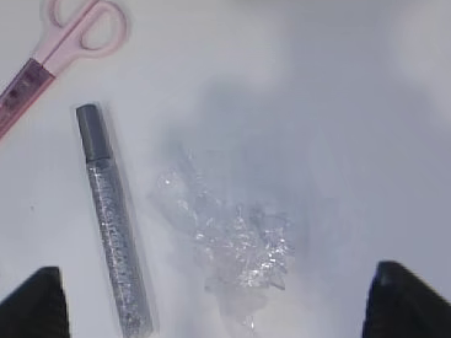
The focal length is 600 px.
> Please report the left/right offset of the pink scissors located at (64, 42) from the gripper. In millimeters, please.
Something like 81 mm left.
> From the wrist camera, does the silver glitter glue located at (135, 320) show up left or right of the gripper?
The silver glitter glue located at (135, 320)? left.
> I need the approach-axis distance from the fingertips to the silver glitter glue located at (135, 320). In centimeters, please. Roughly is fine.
15 cm from the fingertips.
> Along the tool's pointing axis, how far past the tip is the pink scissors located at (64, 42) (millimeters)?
The pink scissors located at (64, 42) is 248 mm ahead.
